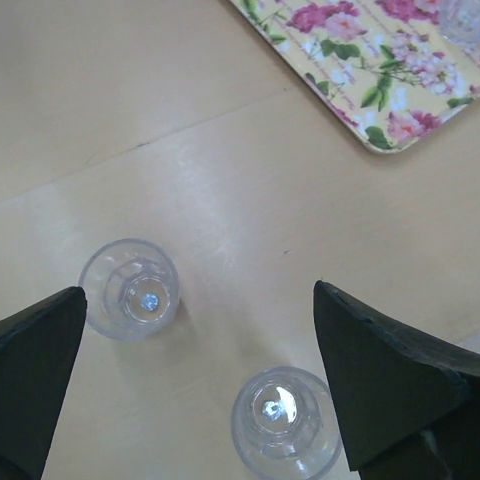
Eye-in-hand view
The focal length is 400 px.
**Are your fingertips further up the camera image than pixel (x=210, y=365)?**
Yes.

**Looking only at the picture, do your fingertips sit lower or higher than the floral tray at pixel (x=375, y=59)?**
Lower.

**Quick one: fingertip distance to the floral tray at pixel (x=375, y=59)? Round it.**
13 inches.

